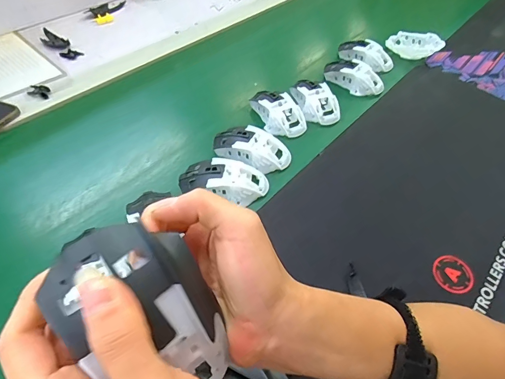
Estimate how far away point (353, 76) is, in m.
0.641
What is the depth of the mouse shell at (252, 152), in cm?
52.5
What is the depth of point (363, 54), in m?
0.696
